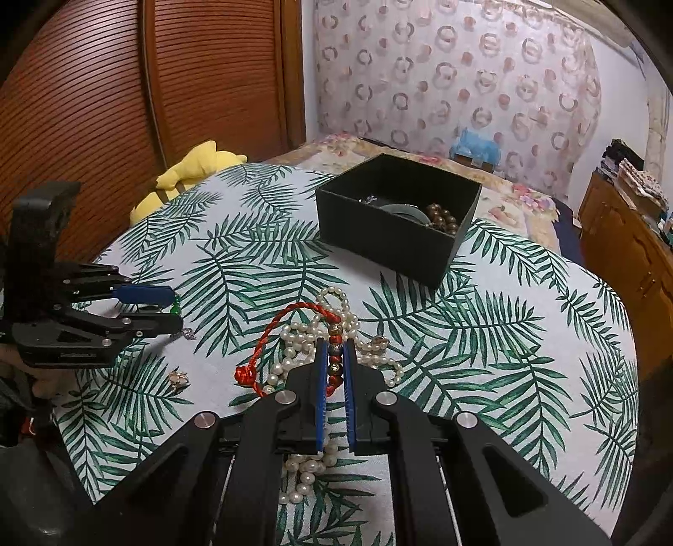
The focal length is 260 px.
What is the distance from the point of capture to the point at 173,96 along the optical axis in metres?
0.620

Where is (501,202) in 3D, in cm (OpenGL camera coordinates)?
(72.2, 35.2, -92.3)

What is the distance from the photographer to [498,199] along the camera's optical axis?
94.0 centimetres

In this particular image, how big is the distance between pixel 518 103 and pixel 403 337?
2.064 metres

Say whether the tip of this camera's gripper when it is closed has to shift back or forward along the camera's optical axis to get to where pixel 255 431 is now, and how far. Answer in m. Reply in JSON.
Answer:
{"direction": "back", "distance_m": 0.070}

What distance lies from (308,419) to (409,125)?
7.140ft

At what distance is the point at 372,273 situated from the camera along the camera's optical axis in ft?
0.740

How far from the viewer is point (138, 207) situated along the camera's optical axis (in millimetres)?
529

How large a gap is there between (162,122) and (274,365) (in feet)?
3.219

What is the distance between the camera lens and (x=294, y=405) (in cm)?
7.3

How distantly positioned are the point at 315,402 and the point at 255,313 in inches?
5.34

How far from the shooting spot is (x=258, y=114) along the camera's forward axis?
1.031 m

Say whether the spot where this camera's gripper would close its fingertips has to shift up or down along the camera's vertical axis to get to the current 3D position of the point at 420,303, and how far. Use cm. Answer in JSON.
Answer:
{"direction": "up", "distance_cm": 2.0}

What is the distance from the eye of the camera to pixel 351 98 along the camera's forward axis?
1762 mm

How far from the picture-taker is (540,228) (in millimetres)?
805

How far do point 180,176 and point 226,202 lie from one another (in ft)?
1.403

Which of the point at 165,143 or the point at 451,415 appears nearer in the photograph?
the point at 451,415

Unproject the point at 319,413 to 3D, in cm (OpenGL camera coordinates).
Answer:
(-0.5, -4.0, -7.3)

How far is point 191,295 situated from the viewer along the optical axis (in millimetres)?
215

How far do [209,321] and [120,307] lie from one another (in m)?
0.124

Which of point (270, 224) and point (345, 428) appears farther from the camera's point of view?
point (270, 224)

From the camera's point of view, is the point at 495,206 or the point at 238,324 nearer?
the point at 238,324

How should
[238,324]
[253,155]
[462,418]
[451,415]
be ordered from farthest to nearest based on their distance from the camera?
[253,155]
[238,324]
[451,415]
[462,418]

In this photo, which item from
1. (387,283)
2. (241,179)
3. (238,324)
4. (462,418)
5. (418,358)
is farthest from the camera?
(241,179)

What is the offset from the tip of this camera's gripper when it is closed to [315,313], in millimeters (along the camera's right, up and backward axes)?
(-17, 14, -69)

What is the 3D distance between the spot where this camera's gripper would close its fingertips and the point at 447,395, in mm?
84

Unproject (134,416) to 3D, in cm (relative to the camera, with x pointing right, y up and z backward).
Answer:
(-15.2, -10.1, -13.2)
